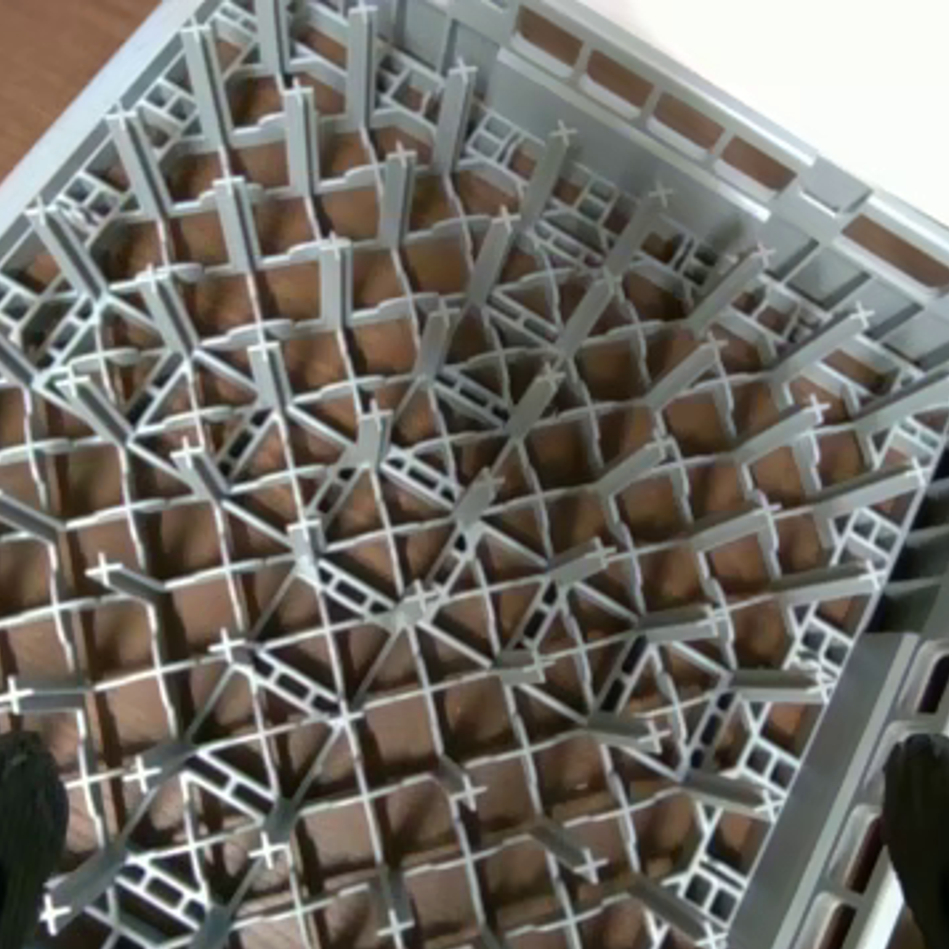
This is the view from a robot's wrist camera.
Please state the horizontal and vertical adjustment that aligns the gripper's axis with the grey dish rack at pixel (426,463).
left: 20 millimetres; down: 112 millimetres
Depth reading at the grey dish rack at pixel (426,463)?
435 millimetres
